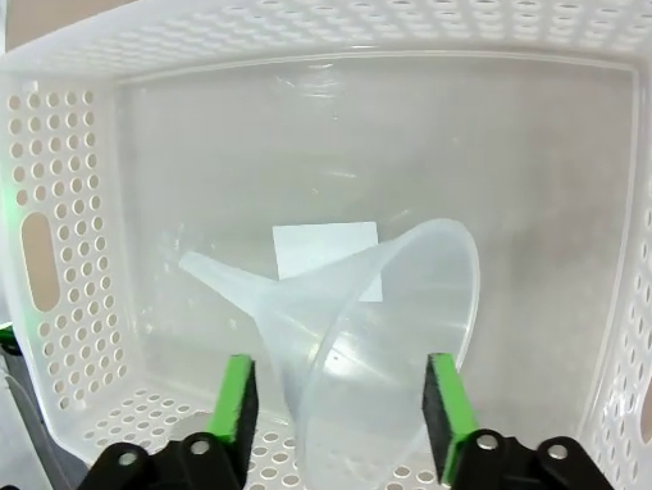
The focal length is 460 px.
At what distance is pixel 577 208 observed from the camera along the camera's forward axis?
163 millimetres

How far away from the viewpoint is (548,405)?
7.35 inches

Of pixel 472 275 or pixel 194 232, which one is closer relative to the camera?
pixel 472 275

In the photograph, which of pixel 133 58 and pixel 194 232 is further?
pixel 194 232

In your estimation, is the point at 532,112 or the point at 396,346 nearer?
the point at 532,112

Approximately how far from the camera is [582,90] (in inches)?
5.93

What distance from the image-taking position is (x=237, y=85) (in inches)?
8.17

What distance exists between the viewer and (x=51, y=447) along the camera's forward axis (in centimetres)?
196.0

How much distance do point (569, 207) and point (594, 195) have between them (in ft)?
0.038

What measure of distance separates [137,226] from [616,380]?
258mm

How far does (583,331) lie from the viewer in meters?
0.173

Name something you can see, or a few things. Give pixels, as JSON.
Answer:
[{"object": "clear funnel", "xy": [374, 327]}]

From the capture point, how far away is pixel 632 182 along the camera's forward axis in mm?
152

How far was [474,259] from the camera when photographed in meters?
0.179

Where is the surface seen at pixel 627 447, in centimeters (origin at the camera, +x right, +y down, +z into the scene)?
(10.7, 7.1, 12.9)

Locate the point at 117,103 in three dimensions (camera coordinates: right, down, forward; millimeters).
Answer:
(-119, -82, 240)

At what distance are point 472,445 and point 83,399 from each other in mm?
235

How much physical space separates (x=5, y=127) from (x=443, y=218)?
20.8 centimetres
